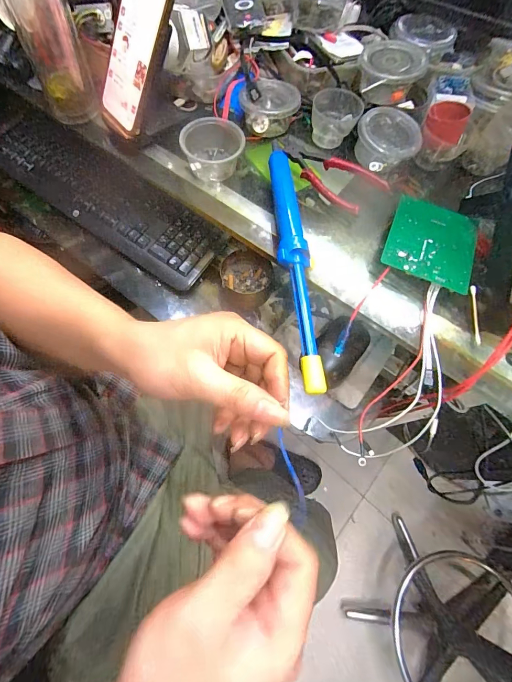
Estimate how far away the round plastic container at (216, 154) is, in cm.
42.8
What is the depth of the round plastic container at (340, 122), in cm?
45.9
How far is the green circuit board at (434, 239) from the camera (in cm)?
38.2
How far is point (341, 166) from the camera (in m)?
0.420
